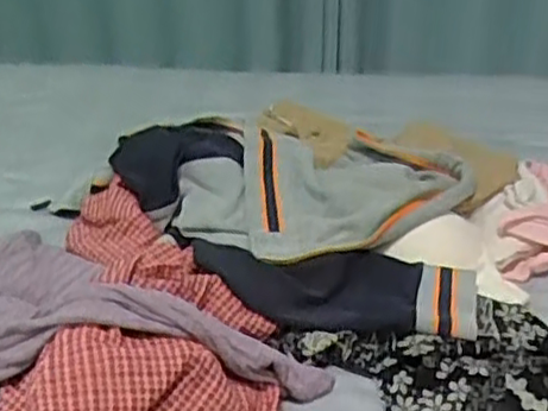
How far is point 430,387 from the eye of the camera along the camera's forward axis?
0.755 m

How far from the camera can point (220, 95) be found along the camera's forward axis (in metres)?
1.336

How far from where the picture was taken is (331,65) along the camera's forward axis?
7.477 ft

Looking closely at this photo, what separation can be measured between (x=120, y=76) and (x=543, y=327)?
83.4 cm

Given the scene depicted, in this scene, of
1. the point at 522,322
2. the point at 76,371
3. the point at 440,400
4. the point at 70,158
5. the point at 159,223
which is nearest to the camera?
the point at 76,371

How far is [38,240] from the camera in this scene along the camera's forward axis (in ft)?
3.236

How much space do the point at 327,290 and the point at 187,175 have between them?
0.782 feet

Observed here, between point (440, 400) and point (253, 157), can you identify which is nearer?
point (440, 400)

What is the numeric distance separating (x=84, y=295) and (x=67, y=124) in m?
0.550

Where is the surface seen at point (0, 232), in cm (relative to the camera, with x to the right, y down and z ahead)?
(-33.3, 3.3, 99.5)

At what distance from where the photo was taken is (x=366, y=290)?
0.815 m

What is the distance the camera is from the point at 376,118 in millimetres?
1313

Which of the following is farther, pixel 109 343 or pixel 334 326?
pixel 334 326

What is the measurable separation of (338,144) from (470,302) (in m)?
0.334

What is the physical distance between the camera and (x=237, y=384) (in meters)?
0.729

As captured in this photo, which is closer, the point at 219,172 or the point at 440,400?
the point at 440,400

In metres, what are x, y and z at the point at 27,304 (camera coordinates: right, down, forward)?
(-0.261, 0.105, 0.864)

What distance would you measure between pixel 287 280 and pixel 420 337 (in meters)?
0.149

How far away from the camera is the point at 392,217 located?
0.891 m

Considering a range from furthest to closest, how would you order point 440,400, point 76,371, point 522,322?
point 522,322, point 440,400, point 76,371

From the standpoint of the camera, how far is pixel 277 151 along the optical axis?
101.8 cm

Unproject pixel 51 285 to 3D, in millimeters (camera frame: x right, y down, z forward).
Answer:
(-239, 86, 879)

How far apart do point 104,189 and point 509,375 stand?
514mm
